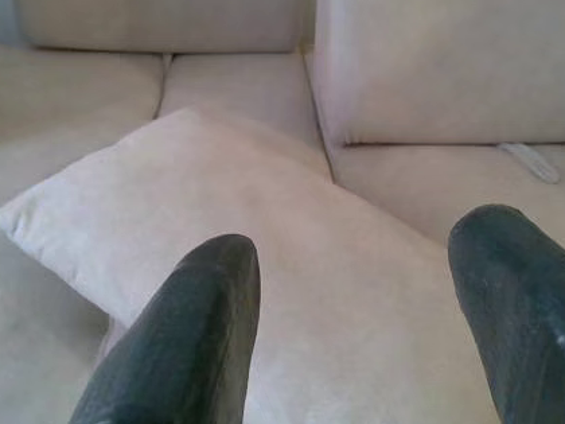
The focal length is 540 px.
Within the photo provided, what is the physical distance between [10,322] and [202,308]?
0.58m

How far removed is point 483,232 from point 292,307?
0.37 metres

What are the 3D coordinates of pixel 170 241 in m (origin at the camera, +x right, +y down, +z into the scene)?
(-0.102, 0.027, 0.496)

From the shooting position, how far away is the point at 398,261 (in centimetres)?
51.3

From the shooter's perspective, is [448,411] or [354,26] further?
[354,26]

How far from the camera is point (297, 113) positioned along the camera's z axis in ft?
3.25

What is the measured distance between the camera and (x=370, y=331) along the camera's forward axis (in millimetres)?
448

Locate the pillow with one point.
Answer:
(269, 292)

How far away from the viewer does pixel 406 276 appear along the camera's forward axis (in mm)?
499

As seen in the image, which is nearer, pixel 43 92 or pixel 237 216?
pixel 237 216

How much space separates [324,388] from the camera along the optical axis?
16.24 inches

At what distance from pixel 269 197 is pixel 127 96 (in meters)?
0.57

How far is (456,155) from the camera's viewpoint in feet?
2.88

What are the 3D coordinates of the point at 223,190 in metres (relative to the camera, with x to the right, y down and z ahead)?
(-0.059, -0.022, 0.549)

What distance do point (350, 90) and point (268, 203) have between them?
377mm

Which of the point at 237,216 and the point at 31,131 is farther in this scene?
the point at 31,131

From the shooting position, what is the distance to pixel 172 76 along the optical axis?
1.09 metres

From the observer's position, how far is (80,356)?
55.4 cm
